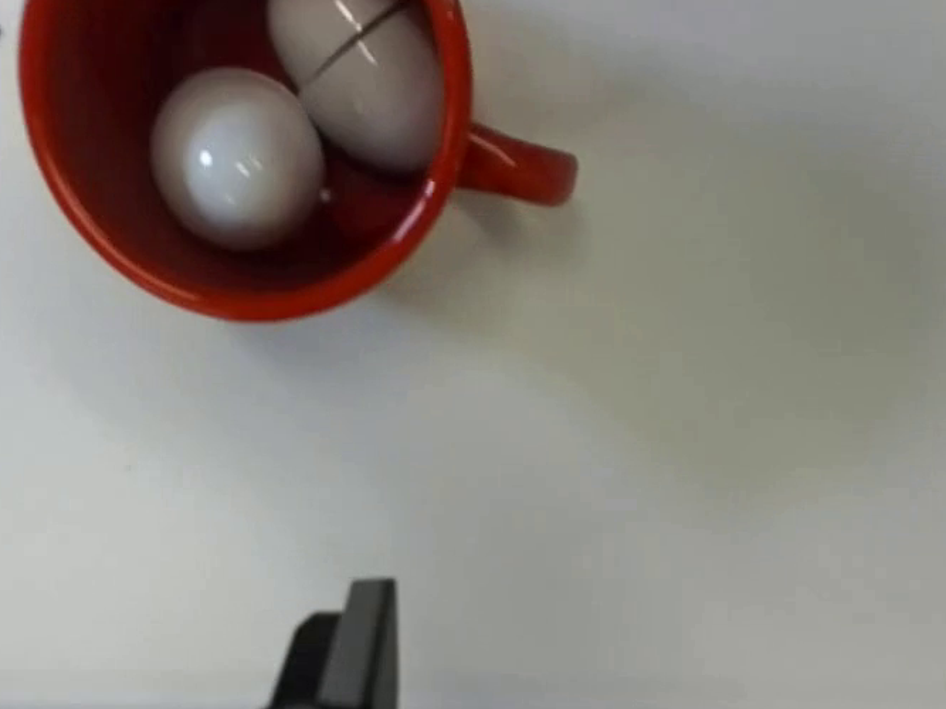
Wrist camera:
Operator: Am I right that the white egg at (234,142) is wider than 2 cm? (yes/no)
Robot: Yes
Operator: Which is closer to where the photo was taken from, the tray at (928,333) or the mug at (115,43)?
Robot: Should be the mug.
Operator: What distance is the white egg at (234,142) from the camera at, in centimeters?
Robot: Roughly 23.4 cm from the viewpoint.
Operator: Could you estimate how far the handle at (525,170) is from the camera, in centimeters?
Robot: The depth is 22.4 cm.
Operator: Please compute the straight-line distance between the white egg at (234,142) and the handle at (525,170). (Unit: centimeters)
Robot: roughly 6.6 cm
